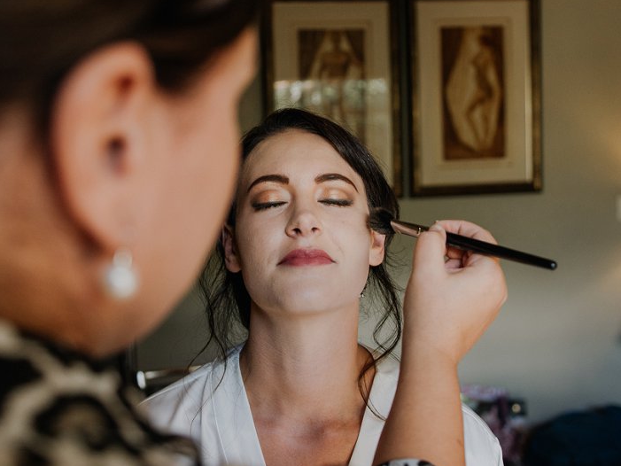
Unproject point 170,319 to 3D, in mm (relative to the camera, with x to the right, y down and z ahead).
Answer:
(-631, 389, 3249)

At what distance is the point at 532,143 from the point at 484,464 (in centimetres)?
248

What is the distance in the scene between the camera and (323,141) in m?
1.46

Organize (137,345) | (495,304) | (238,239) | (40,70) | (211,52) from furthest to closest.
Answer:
(137,345) → (238,239) → (495,304) → (211,52) → (40,70)

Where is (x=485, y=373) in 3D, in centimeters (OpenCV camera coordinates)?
(83, 67, 359)

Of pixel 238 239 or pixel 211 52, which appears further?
pixel 238 239

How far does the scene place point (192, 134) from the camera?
0.42m

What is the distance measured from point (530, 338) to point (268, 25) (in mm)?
1947

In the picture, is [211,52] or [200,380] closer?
[211,52]

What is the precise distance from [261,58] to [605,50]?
5.46 feet

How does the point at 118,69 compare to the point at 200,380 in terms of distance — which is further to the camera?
the point at 200,380

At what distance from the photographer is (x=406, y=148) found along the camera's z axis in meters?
3.37

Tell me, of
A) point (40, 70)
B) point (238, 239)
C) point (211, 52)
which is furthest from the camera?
point (238, 239)

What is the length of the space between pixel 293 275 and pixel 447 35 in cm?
234

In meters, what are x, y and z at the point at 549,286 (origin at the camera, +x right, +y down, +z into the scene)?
(1.16, 0.26, 3.65)

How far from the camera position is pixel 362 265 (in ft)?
4.60

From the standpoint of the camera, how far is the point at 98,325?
411mm

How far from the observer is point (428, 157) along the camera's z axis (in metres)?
3.39

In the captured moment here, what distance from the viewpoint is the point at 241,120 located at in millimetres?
3191

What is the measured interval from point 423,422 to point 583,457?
293 cm

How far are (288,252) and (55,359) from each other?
0.96m

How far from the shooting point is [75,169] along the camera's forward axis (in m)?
0.37

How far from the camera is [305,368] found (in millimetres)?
1416
